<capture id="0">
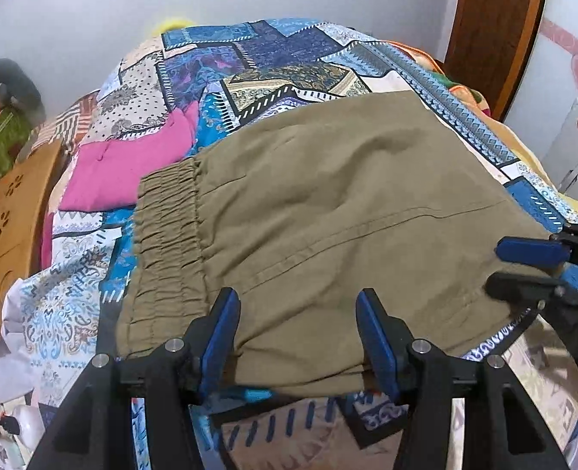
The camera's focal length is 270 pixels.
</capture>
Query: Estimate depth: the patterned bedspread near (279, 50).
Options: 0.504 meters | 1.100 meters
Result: 0.504 meters
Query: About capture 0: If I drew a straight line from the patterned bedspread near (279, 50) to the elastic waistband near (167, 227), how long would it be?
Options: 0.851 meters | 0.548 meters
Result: 0.548 meters
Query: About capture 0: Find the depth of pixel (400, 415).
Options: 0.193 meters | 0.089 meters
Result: 0.089 meters
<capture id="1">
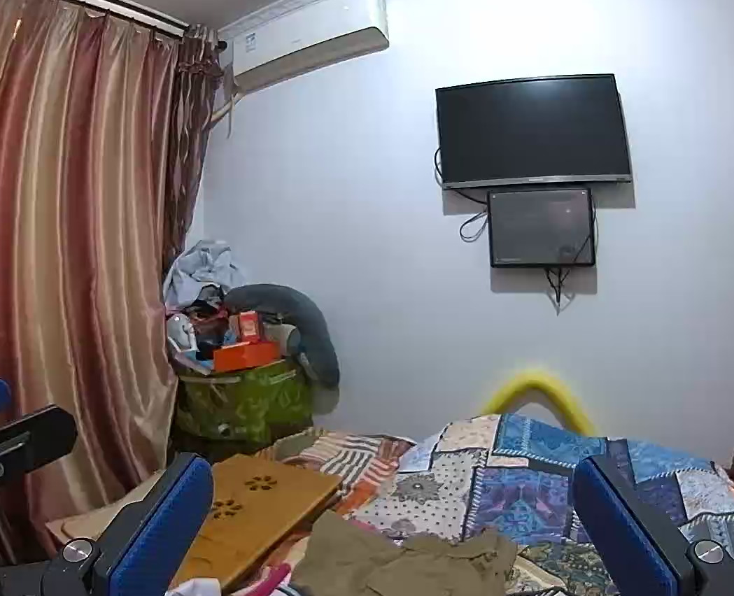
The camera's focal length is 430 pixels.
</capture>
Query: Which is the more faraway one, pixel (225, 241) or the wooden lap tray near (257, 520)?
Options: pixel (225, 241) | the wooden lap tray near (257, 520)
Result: pixel (225, 241)
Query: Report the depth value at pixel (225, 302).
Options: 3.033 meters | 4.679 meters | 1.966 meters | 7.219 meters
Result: 1.966 meters
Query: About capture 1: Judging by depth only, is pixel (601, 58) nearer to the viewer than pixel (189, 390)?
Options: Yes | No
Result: Yes
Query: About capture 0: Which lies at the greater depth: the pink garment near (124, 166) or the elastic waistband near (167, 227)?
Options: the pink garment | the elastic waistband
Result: the pink garment
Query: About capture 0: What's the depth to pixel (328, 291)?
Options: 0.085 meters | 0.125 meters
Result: 0.125 meters
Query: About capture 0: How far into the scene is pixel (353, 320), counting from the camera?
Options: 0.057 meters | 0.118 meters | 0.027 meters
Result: 0.118 meters
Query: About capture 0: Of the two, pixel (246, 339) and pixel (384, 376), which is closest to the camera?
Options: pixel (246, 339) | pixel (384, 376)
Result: pixel (384, 376)
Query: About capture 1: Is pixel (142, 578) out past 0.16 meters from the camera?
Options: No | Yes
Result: No
